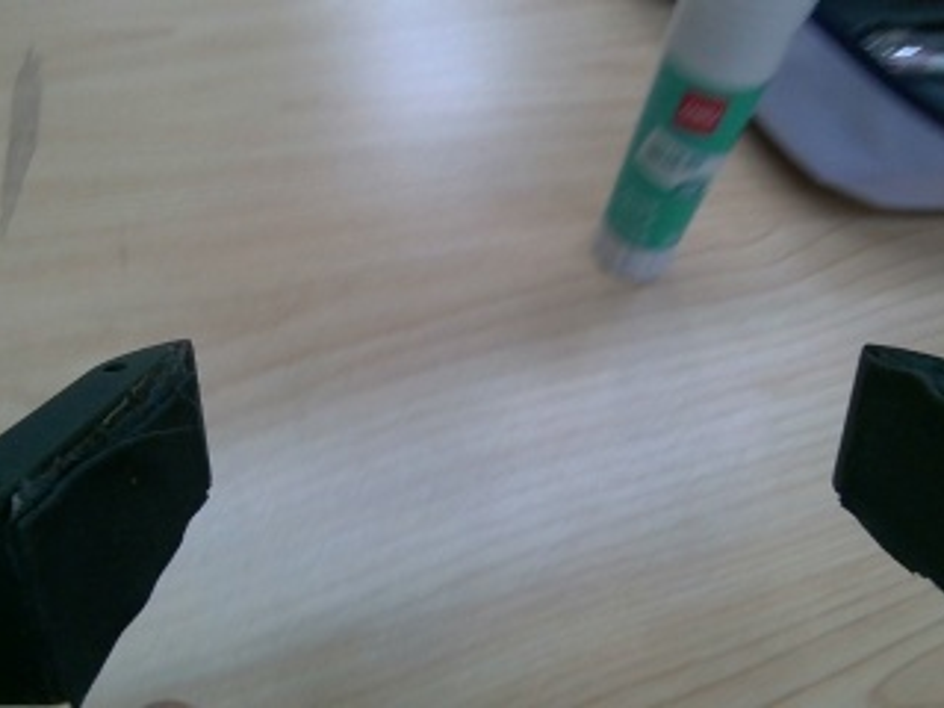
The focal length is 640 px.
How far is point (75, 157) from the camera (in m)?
0.210
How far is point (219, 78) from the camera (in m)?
0.234
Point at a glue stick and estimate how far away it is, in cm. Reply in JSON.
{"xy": [730, 36], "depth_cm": 13.1}
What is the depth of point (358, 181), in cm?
21.3
